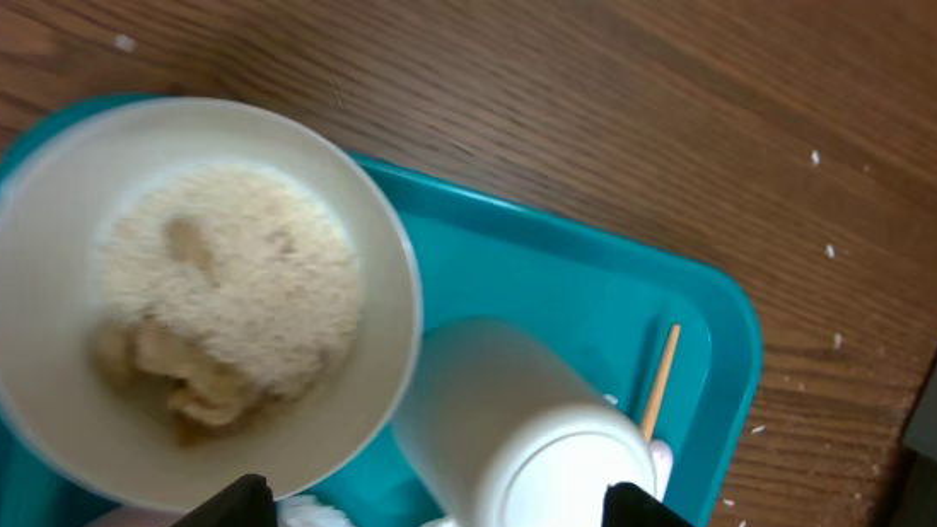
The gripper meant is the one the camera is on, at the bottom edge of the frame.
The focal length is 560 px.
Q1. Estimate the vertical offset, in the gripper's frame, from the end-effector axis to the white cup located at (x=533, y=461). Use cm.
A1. 3.0 cm down

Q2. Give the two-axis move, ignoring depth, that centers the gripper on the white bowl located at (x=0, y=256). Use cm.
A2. 11.3 cm to the left, 2.2 cm up

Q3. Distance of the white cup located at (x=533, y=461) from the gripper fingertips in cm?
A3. 6.0 cm

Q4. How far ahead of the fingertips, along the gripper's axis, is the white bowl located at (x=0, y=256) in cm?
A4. 6.3 cm

